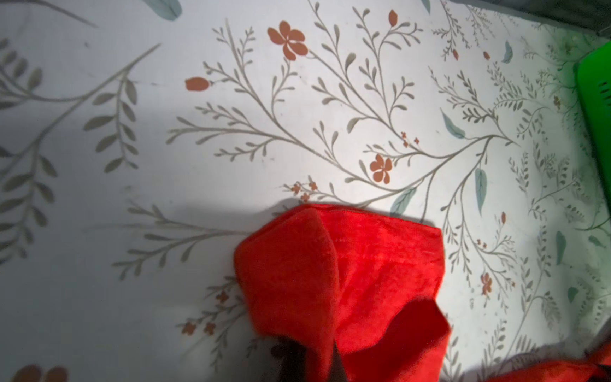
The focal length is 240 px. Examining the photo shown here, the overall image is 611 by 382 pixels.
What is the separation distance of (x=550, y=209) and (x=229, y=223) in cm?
27.2

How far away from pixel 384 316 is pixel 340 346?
0.087 feet

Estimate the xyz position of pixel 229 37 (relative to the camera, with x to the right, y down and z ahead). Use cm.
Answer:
(-3.2, -6.1, 10.3)

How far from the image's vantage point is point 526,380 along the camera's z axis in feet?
0.487

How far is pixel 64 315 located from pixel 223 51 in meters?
0.100

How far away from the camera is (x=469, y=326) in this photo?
0.464 ft

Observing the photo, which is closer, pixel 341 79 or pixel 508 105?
pixel 341 79

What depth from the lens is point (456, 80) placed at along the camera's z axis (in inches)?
6.74

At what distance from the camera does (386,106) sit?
0.138m

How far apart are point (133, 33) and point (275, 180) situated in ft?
0.234

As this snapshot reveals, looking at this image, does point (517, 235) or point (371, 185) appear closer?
point (371, 185)

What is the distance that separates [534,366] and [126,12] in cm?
29.2

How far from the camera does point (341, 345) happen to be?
0.105m

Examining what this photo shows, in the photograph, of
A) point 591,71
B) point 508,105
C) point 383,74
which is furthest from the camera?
point 591,71

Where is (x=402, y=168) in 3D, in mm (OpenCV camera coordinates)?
(56, -12, 136)

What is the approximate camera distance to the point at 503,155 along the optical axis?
18.4 cm

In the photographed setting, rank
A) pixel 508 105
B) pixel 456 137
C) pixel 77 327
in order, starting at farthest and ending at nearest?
1. pixel 508 105
2. pixel 456 137
3. pixel 77 327

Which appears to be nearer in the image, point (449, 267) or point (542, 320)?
point (449, 267)

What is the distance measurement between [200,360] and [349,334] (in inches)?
2.43

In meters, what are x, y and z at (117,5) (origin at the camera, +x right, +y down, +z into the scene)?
(-0.067, -0.062, 0.087)

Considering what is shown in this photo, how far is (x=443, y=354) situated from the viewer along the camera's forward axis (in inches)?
4.69

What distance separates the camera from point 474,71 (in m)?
0.183

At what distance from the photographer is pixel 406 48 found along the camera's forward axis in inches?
5.98
